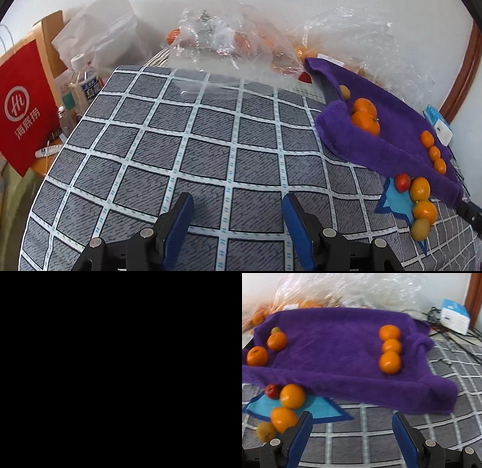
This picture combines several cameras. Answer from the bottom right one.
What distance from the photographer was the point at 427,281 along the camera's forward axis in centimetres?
39.1

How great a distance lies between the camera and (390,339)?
0.25 m

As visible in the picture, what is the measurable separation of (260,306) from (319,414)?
40.9cm

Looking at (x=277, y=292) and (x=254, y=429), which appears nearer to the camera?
(x=254, y=429)

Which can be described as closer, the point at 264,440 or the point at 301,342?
the point at 264,440

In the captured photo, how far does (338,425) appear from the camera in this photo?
16.6cm

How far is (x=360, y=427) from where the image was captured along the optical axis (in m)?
0.17

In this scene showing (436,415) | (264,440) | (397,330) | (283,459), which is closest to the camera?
(283,459)

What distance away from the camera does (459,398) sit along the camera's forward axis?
0.19m

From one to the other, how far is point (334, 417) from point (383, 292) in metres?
0.35

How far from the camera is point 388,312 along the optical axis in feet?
0.98

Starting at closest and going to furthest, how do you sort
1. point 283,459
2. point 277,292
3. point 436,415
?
1. point 283,459
2. point 436,415
3. point 277,292

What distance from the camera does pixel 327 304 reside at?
34.1 centimetres

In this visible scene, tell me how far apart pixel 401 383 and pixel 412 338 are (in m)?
0.11

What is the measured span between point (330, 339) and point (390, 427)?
19.5cm

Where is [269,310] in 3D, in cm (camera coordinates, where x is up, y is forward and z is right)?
(19.3, 35.4, -28.6)

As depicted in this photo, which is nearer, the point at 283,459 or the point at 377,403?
the point at 283,459

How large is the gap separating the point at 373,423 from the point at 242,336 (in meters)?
0.42

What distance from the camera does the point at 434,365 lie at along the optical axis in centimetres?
23.6

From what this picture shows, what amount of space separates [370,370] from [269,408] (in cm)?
16.2

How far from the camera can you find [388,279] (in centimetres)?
32.6

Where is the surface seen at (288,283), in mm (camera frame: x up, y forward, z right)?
(264, 332, -214)

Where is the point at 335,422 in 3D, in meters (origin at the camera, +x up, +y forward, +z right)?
(-0.064, 0.168, -0.032)
